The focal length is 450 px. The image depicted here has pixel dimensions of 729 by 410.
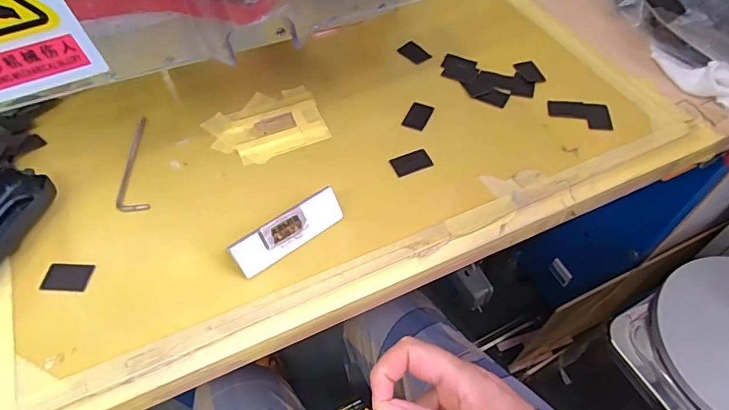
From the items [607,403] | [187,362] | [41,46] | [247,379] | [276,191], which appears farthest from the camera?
[607,403]

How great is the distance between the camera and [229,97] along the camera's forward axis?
0.47 m

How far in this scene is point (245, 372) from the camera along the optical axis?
0.52 metres

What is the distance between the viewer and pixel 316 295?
0.34 meters

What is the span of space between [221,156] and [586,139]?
34.1cm

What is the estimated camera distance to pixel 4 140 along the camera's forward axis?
423 mm

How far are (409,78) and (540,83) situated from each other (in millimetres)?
136

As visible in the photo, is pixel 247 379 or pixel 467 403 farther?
pixel 247 379

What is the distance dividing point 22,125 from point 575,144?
1.757 feet

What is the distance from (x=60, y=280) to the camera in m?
0.35

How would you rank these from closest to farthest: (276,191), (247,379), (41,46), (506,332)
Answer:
(41,46) < (276,191) < (247,379) < (506,332)

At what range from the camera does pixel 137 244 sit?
0.37 meters

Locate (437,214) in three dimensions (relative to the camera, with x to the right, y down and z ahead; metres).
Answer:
(0.062, 0.008, 0.377)

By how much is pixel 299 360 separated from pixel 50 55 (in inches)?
37.06

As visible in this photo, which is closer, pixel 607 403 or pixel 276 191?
pixel 276 191

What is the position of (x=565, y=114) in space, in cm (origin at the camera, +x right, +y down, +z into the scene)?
(19.9, -9.0, 43.8)

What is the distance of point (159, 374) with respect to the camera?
0.31 m

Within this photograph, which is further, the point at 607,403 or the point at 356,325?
the point at 607,403

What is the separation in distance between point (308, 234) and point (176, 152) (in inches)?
6.46

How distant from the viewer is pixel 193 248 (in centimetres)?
36.9

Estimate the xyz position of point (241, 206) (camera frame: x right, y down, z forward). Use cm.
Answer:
(-10.7, 0.1, 39.4)

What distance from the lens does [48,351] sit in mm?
319

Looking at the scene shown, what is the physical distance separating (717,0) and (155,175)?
556 millimetres
